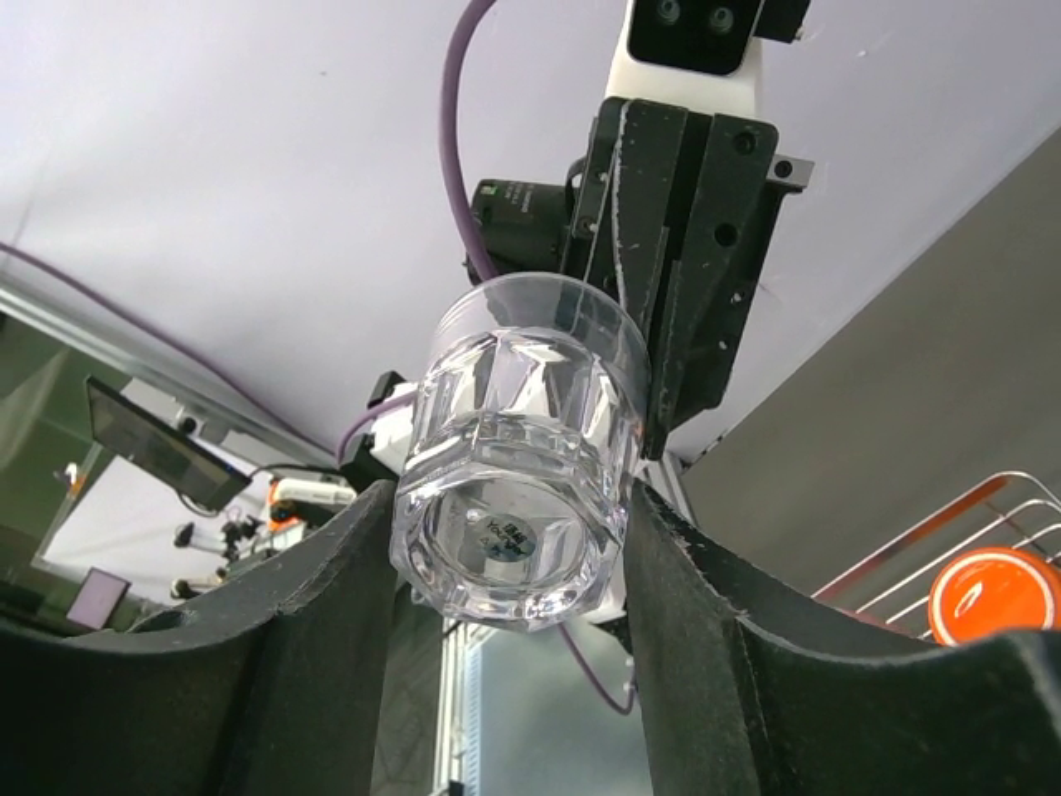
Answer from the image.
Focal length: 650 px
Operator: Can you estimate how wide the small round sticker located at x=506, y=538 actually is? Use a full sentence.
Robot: The breadth of the small round sticker located at x=506, y=538 is about 1.1 centimetres.
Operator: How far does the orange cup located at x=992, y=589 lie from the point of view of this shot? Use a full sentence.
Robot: From the viewpoint of this photo, the orange cup located at x=992, y=589 is 40.1 centimetres away.
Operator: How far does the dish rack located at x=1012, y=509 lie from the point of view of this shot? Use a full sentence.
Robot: The dish rack located at x=1012, y=509 is at a depth of 51.9 centimetres.
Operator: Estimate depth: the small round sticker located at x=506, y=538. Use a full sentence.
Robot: In camera coordinates, the small round sticker located at x=506, y=538 has a depth of 12.5 centimetres.
